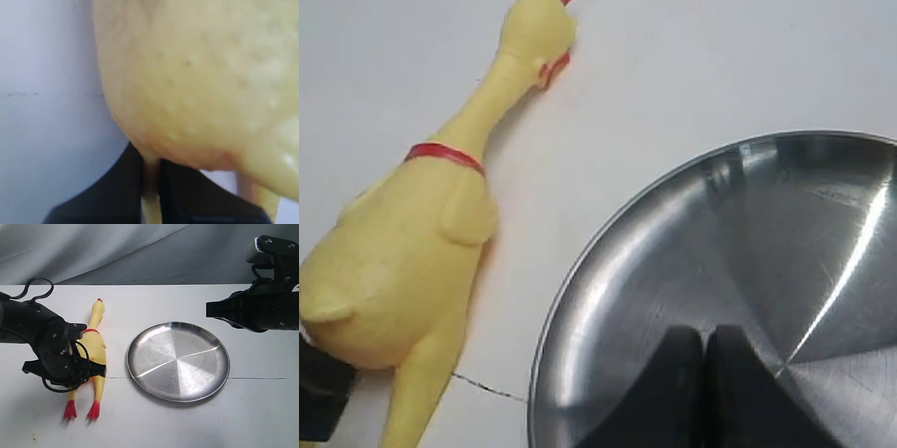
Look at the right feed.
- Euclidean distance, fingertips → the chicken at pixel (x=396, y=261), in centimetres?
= 28.7
